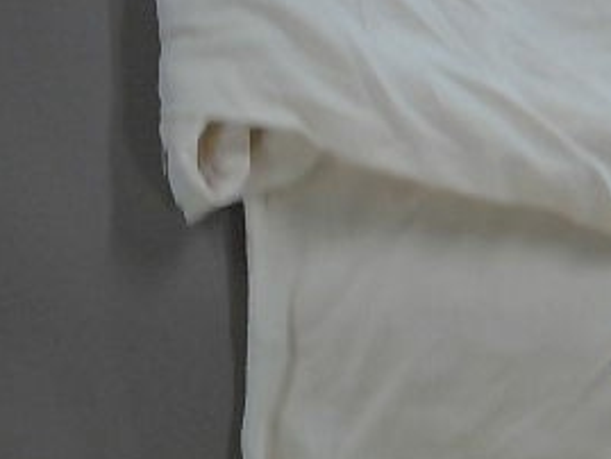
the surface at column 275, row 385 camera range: 32.1 cm
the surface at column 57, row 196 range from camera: 31.6 cm
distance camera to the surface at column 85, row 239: 31.6 cm
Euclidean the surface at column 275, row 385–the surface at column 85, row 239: 7.0 cm
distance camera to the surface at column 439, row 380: 33.1 cm
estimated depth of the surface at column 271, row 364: 32.1 cm
